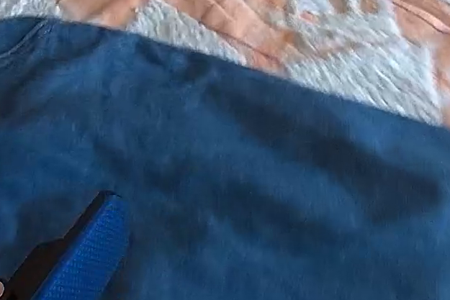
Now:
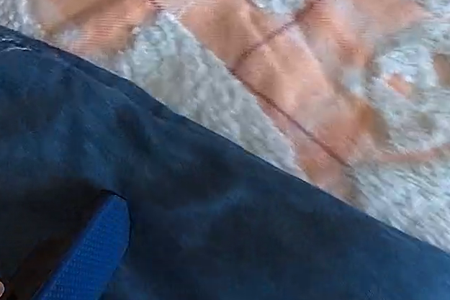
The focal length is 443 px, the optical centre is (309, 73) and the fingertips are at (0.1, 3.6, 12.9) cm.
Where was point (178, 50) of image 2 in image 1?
[165, 16]
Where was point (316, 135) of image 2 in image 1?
[257, 48]
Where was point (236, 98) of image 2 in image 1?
[205, 35]
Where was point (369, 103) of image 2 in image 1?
[290, 29]
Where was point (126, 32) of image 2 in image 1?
[130, 12]
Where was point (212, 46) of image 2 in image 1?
[185, 10]
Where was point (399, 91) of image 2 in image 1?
[309, 20]
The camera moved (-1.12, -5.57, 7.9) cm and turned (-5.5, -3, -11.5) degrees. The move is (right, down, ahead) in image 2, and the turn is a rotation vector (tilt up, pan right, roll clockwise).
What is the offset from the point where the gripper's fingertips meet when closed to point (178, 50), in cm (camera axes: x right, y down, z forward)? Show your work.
In image 1: (165, 16)
Lens distortion: small
With the camera's turn undone = (165, 16) rotated by (5.5, 3, 11.5) degrees = (206, -52)
Parallax in y = -52 - 50 = -102 px
Pixels from centre = -52 - 73 = -125 px
Depth = (focal length · move down - pixels from centre · move ahead) / parallax = (443 · (-5.57) - (-125) · 7.9) / (-102) = (-2467.51 - (-987.5)) / (-102) = -1480.01 / (-102) = 14.5 cm
Right of the camera = (x - centre x) · depth / focal length = (178 - 309) · 14.5 / 443 = -4.3 cm
Down from the camera = (y - centre y) · depth / focal length = (50 - 73) · 14.5 / 443 = -0.8 cm
Offset = (right, down, depth) - fingertips = (-4.3, -0.8, 14.5) - (0.1, 3.6, 12.9) = (-4.4, -4.4, 1.6) cm
Between the fingers? no
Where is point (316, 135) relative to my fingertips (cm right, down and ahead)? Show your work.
In image 1: (257, 48)
Lens distortion: small
With the camera's turn undone = (257, 48) rotated by (5.5, 3, 11.5) degrees = (290, -2)
Parallax in y = -2 - 135 = -137 px
Pixels from centre = -2 - 73 = -75 px
Depth = (focal length · move down - pixels from centre · move ahead) / parallax = (443 · (-5.57) - (-75) · 7.9) / (-137) = (-2467.51 - (-592.5)) / (-137) = -1875.01 / (-137) = 13.7 cm
Right of the camera = (x - centre x) · depth / focal length = (316 - 309) · 13.7 / 443 = 0.2 cm
Down from the camera = (y - centre y) · depth / focal length = (135 - 73) · 13.7 / 443 = 1.9 cm
Offset = (right, down, depth) - fingertips = (0.2, 1.9, 13.7) - (0.1, 3.6, 12.9) = (0.1, -1.7, 0.8) cm
Between the fingers? maybe
